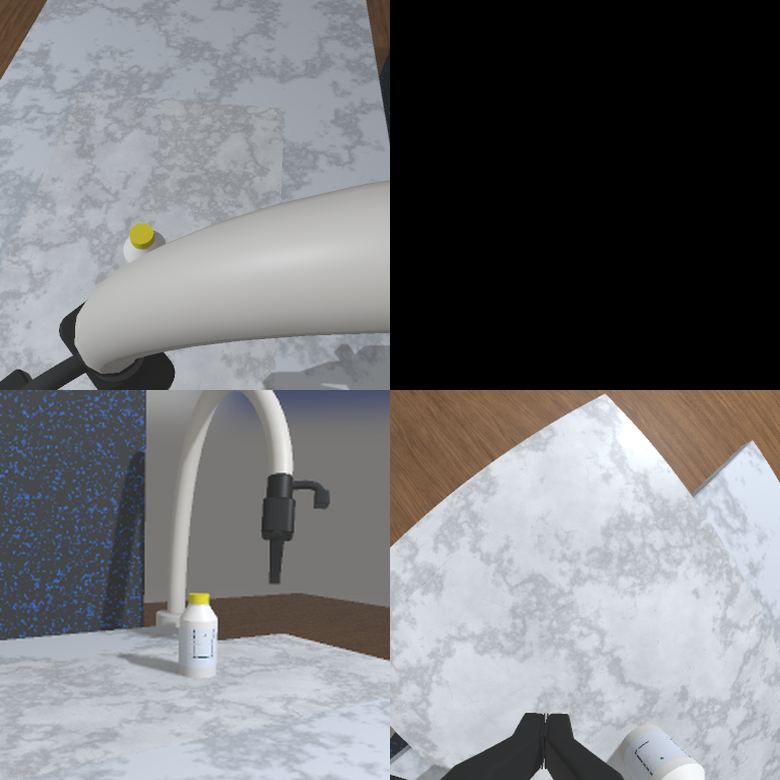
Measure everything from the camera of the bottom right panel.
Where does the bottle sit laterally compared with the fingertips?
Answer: 3.6 in right
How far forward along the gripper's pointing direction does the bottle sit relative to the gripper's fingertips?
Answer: 3.5 in
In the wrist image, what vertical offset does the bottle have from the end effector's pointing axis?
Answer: 3.2 in down
